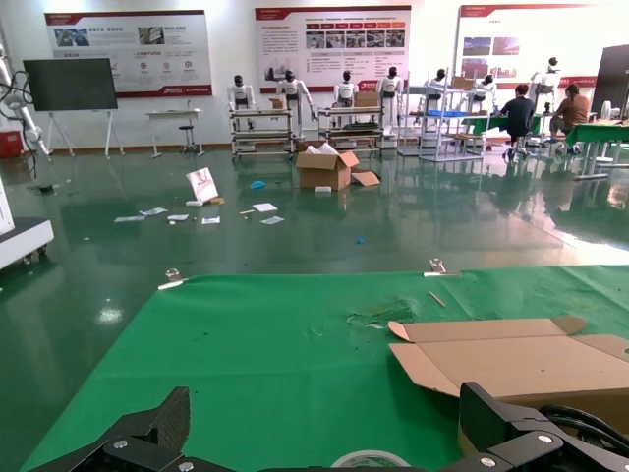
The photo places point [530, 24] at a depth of 5.5 meters.
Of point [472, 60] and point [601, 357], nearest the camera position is point [601, 357].
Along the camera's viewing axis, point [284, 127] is 5.5 meters out.
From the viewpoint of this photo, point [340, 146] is 5.5 meters away.
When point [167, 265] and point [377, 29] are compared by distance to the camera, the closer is point [167, 265].
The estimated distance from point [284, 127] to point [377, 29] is 2.0 meters.
